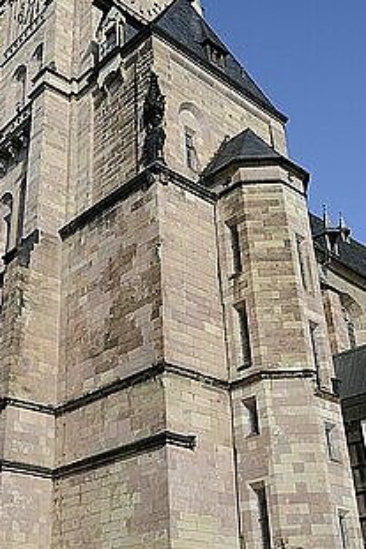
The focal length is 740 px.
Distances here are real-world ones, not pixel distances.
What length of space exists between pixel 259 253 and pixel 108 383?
5096 millimetres

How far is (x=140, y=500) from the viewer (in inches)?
642

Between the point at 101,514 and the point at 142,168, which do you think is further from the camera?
the point at 142,168

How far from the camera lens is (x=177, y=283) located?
1860 cm

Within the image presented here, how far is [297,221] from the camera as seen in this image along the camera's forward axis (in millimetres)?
20303

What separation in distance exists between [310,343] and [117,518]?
618 centimetres

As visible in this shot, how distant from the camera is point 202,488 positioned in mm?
16384

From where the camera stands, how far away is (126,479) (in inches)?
664

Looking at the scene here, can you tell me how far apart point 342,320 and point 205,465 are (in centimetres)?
1227

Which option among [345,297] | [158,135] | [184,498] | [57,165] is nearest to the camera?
[184,498]

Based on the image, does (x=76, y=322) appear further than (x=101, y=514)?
Yes

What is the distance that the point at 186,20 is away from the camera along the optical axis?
86.8 ft

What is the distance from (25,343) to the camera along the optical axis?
799 inches

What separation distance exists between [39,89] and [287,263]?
38.2ft

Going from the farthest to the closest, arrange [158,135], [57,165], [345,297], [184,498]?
[345,297]
[57,165]
[158,135]
[184,498]

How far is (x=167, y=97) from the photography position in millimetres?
22361

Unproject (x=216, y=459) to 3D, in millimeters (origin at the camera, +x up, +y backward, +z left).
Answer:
(-4217, -17072, -751)

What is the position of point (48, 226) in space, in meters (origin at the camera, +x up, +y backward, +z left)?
(1.49, -22.83, 4.18)

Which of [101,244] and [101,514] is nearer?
[101,514]

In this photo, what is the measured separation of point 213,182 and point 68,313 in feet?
18.4

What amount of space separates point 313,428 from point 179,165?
8.63 m

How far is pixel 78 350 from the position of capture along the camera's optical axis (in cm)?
2021

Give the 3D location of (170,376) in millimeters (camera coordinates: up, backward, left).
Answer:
(-2325, -16953, 291)
